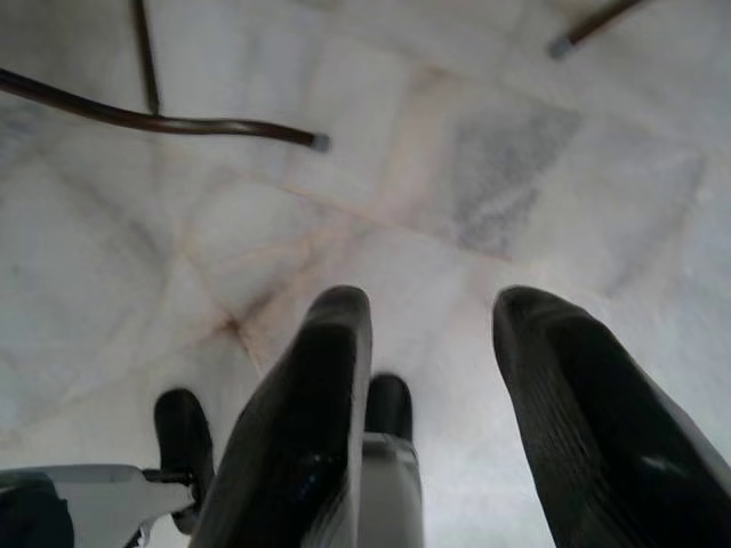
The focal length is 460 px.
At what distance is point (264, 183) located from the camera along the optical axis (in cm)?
70.6

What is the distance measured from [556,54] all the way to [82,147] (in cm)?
79.8

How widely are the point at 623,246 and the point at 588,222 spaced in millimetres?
57

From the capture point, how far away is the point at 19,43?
0.88 metres

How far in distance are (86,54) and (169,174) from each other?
0.35 metres

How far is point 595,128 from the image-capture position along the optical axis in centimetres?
67.6

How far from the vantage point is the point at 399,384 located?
0.64 m

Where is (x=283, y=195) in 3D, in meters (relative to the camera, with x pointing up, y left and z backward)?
(0.113, 0.127, -0.699)

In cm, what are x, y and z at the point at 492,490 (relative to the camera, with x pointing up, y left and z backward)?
(-29.3, -16.6, -61.7)

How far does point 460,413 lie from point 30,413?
630 mm

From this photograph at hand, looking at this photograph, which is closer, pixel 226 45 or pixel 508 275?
pixel 508 275

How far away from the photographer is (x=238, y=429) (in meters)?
0.07

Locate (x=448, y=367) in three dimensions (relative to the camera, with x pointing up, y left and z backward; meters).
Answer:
(-0.134, -0.111, -0.643)

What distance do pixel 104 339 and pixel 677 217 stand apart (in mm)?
850

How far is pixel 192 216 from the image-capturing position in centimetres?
70.9

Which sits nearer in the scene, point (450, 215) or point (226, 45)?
point (450, 215)

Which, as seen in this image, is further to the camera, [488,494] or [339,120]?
[339,120]

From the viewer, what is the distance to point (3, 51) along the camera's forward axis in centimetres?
87.5

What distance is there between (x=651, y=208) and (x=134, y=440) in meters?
0.81

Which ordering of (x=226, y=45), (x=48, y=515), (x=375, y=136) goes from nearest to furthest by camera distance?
(x=48, y=515), (x=375, y=136), (x=226, y=45)

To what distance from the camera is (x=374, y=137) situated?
2.306ft

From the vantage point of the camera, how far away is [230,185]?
0.71m

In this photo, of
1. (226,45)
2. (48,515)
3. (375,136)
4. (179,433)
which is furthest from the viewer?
(226,45)
